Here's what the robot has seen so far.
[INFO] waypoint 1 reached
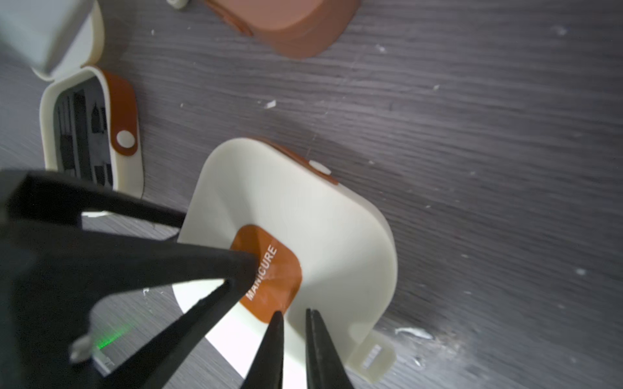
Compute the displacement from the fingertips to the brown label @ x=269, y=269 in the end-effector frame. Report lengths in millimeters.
left 16 / up 15 / forward 12
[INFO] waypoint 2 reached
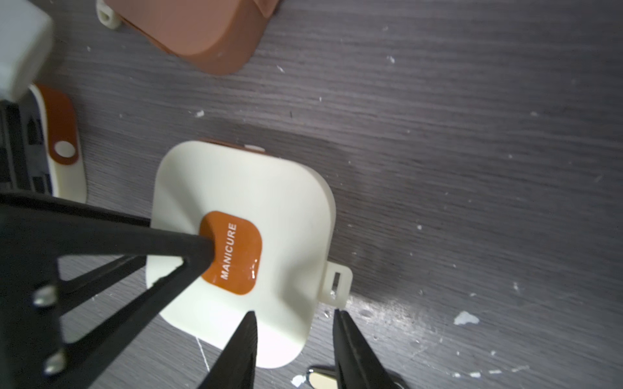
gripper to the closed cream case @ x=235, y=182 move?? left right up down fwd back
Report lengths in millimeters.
left 36 / up 43 / forward 40
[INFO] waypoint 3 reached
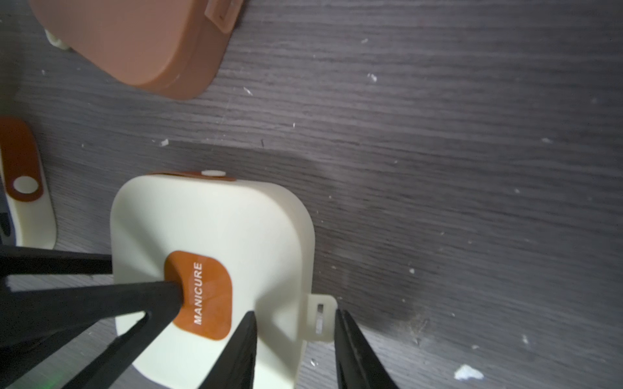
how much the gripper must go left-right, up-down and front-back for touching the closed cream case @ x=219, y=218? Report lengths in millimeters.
left 37 / up 38 / forward 16
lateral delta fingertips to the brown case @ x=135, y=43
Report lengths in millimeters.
left 74
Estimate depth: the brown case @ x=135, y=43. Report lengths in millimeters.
94
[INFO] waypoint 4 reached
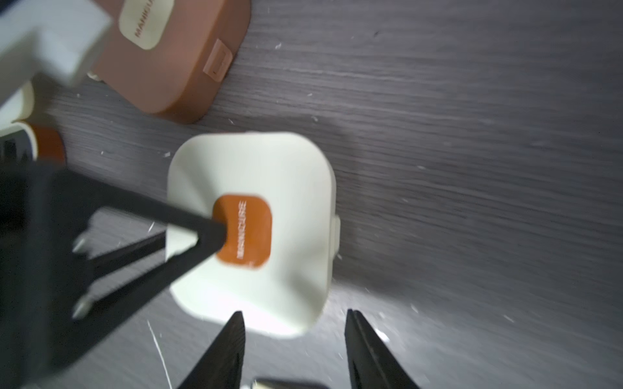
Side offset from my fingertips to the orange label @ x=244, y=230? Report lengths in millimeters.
left 34
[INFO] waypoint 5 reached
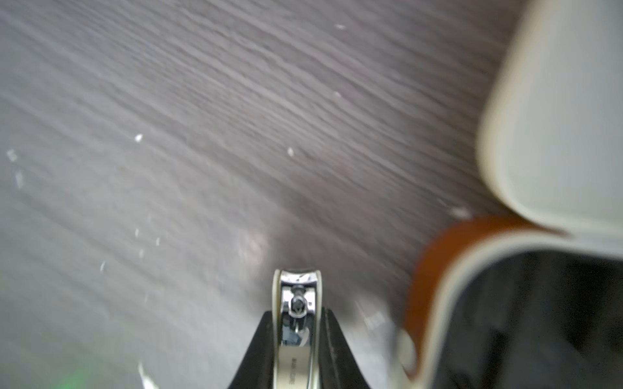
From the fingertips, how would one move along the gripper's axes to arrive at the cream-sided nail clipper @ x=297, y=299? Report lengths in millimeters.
left 3 / up 24 / back 10
